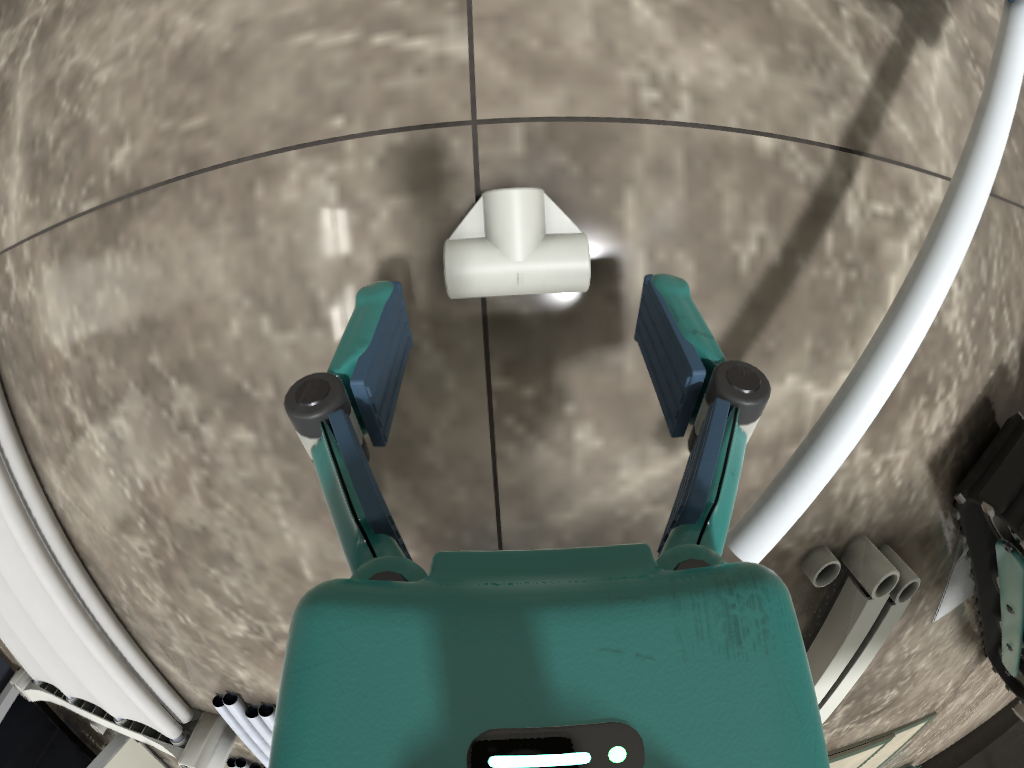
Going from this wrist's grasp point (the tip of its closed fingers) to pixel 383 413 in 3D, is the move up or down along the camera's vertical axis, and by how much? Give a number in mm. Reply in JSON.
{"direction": "down", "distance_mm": 25}

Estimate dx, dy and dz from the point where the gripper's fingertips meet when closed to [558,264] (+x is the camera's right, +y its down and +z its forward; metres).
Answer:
(0.013, -0.025, 0.024)

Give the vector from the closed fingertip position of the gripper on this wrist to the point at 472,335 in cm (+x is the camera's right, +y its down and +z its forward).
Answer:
(-2.0, -0.3, 5.6)

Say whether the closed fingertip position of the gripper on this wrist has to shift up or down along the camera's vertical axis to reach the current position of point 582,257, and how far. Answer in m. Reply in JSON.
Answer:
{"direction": "up", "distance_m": 0.027}

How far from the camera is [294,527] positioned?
0.737ft

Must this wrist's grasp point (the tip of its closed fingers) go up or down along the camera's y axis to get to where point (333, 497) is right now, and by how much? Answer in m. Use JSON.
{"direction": "down", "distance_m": 0.040}

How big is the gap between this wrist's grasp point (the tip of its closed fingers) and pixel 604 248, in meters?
0.067

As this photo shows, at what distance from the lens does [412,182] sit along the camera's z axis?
0.171 metres

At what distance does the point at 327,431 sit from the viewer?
9.2cm

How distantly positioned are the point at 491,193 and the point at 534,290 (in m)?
0.038

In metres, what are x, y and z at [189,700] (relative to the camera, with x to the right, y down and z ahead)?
(-0.315, 0.310, 0.304)

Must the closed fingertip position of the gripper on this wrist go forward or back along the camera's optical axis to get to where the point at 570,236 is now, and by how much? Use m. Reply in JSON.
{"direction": "forward", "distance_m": 0.027}

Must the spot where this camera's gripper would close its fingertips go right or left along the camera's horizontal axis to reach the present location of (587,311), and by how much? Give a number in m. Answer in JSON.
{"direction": "right", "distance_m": 0.027}

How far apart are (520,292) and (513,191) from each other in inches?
1.46

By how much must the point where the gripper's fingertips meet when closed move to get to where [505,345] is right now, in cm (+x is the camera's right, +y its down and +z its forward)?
(-0.6, 0.1, 5.8)

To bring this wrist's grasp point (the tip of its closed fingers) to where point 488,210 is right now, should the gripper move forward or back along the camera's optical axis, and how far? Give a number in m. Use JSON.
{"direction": "forward", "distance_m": 0.022}

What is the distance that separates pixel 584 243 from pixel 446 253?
0.161ft

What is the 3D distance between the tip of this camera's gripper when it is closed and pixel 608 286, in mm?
65

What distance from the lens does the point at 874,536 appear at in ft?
0.768

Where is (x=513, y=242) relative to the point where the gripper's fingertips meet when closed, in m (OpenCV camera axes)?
(-0.003, -0.032, 0.022)
